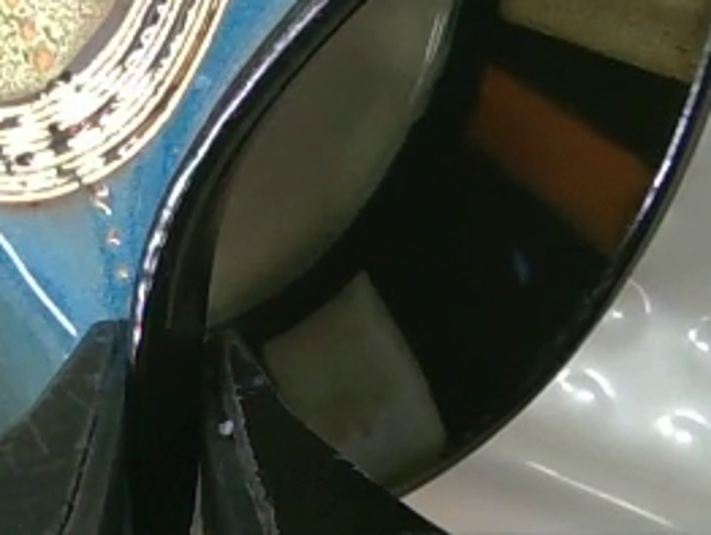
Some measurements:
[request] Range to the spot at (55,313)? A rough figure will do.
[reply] ~6 inches
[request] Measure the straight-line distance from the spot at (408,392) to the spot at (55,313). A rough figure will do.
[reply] ~2 inches
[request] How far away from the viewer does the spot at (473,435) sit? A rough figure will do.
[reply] ~6 inches
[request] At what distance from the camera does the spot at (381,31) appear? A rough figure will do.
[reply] ~6 inches
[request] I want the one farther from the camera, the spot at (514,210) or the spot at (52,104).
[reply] The spot at (52,104)
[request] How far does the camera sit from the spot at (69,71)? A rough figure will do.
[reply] ~6 inches
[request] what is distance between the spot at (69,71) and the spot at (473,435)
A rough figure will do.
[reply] ~3 inches
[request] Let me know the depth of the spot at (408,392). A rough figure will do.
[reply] ~6 inches
